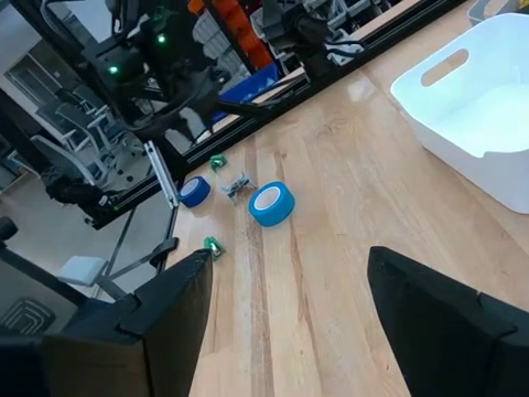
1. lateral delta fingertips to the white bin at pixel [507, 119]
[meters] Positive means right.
0.255
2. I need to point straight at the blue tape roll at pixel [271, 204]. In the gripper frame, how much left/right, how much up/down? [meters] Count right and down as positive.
[0.011, 0.116]
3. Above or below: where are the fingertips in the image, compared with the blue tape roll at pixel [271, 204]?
below
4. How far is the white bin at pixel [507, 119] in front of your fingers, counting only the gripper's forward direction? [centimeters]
28.4
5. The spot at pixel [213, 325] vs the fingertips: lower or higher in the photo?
lower
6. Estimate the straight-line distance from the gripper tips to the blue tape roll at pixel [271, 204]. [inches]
14.4
